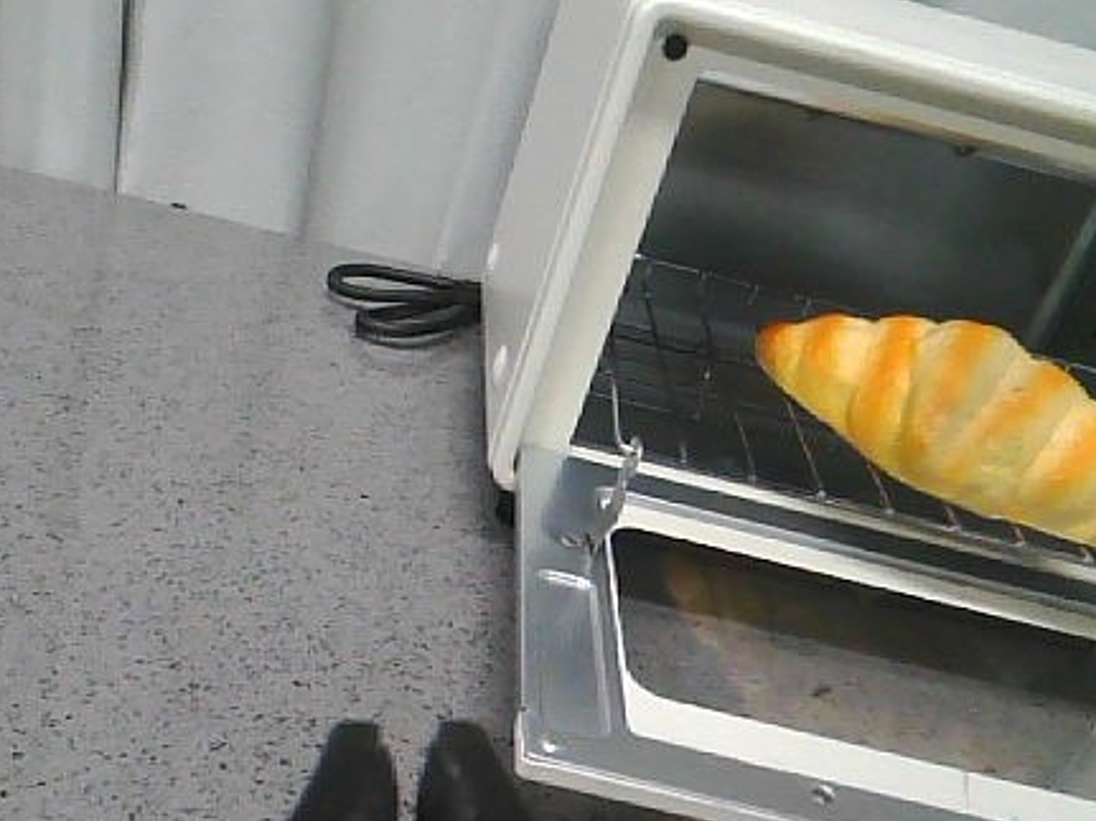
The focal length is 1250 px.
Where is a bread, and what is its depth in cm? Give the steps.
Position in the image: (947, 405)
Opposite edges: (955, 504), (1022, 348)
Apparent size = √((1022 − 955)² + (504 − 348)²) = 170 px
True size ≈ 5.8 cm
Depth = focal length × true size ÷ apparent size = 1250 × 5.8 ÷ 170 = 42.6 cm
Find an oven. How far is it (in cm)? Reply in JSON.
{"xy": [947, 718], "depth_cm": 44.2}
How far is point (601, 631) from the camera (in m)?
0.38
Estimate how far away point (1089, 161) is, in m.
0.40
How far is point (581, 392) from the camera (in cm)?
44.7
